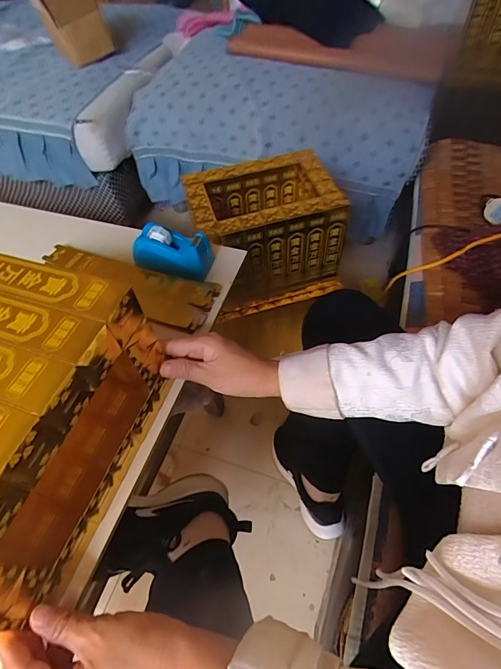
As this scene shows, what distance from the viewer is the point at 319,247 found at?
0.795m

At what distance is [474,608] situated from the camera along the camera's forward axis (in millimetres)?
230

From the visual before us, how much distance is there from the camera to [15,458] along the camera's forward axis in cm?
24.6

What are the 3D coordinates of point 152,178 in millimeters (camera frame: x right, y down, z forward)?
(-337, -536, 1273)

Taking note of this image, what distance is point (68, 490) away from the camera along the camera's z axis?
0.356m

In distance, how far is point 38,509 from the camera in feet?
1.130

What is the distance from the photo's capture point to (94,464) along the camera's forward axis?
0.368 m

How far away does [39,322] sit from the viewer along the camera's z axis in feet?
1.005

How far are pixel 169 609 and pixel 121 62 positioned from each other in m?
1.510

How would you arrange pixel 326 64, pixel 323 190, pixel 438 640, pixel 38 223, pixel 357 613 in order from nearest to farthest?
pixel 438 640
pixel 357 613
pixel 38 223
pixel 323 190
pixel 326 64

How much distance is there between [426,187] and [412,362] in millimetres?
756

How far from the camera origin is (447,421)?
16.01 inches

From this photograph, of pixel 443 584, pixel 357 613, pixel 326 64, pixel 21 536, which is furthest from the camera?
pixel 326 64

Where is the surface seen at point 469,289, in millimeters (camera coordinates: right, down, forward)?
(445, -91, 749)

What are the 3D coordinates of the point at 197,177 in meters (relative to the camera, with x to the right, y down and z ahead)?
(-0.113, -0.332, 0.786)

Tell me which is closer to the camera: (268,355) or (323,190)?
(323,190)

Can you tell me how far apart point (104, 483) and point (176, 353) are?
0.493 feet

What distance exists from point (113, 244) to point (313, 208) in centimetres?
38.6

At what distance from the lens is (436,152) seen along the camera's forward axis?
39.68 inches

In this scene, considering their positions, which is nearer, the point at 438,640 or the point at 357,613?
the point at 438,640

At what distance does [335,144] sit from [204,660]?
3.655ft

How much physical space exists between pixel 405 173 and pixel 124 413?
989 mm

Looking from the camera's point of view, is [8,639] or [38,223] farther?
[38,223]
